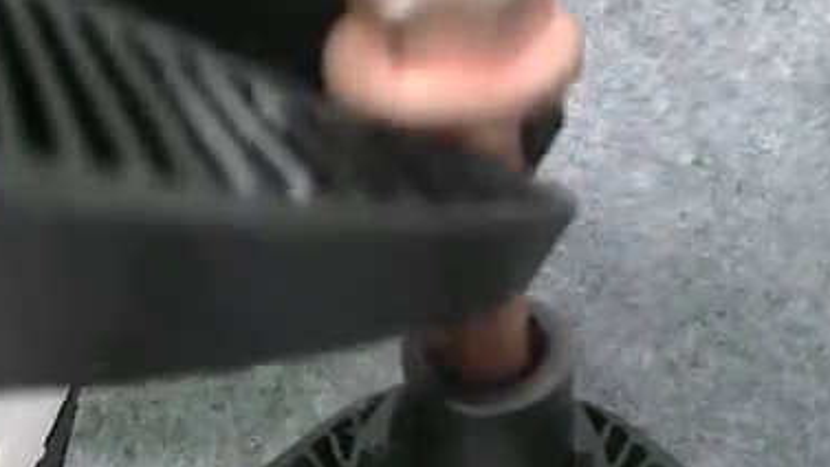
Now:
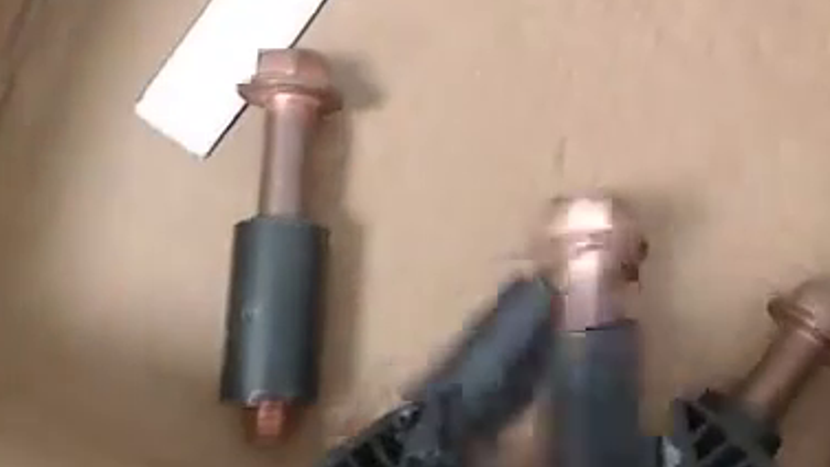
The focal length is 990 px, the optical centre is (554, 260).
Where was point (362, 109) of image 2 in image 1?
out of view
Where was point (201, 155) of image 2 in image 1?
out of view
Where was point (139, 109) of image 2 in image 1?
out of view
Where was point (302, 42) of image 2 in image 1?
out of view
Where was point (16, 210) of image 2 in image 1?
out of view
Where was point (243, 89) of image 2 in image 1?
out of view
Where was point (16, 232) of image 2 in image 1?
out of view
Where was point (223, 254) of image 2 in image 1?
out of view
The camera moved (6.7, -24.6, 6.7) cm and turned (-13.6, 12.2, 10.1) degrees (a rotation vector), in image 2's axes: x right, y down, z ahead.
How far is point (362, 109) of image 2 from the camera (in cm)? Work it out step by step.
In image 1: out of view, so can't triangulate
Depth by eye ≈ 20.4 cm
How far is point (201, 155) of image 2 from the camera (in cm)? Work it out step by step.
In image 1: out of view, so can't triangulate
Depth by eye ≈ 19.9 cm
